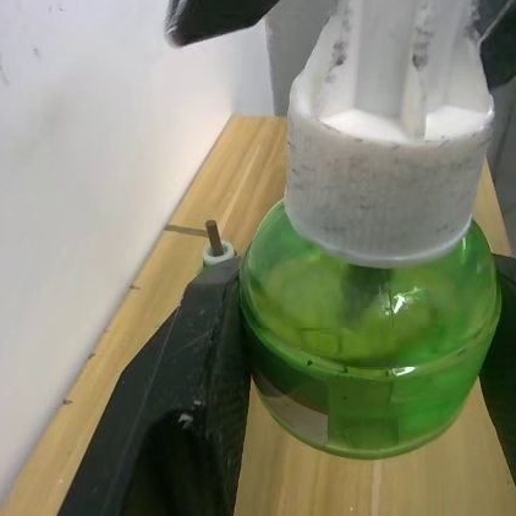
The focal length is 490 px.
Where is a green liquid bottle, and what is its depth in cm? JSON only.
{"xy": [367, 357], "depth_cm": 6.6}
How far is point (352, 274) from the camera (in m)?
0.066
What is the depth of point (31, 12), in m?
0.289
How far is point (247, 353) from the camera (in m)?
0.078
